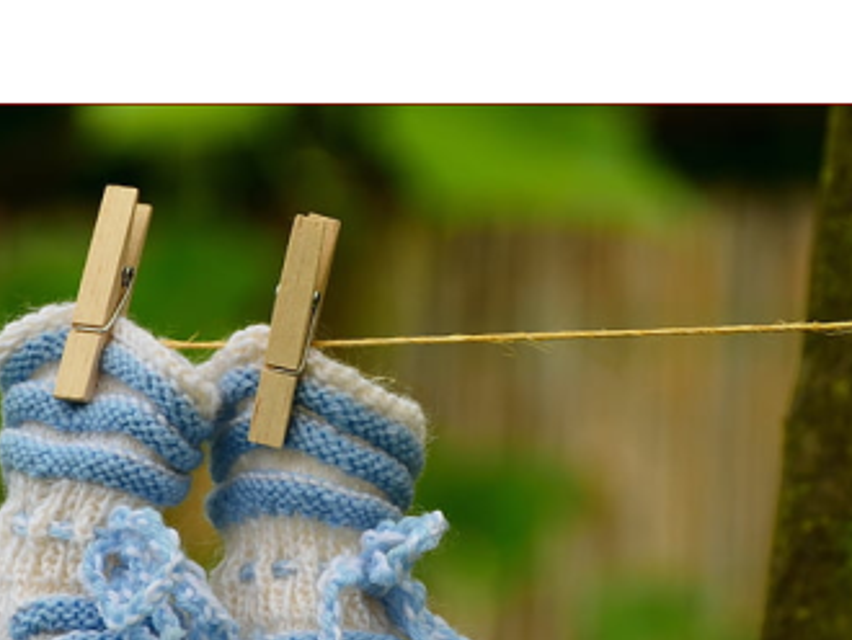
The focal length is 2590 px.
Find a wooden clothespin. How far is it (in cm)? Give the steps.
Location: (293, 326)
Endpoints: (264, 445), (318, 218)
Apparent size = √((318 − 264)² + (445 − 218)²) = 233 px
Real size ≈ 6.7 cm
Depth = focal length × real size / apparent size = 2590 × 6.7 / 233 = 74.5 cm
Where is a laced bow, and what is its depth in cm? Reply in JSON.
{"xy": [409, 618], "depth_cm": 76.0}
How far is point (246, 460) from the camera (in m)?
0.762
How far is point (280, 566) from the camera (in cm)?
75.4
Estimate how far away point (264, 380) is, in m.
0.747
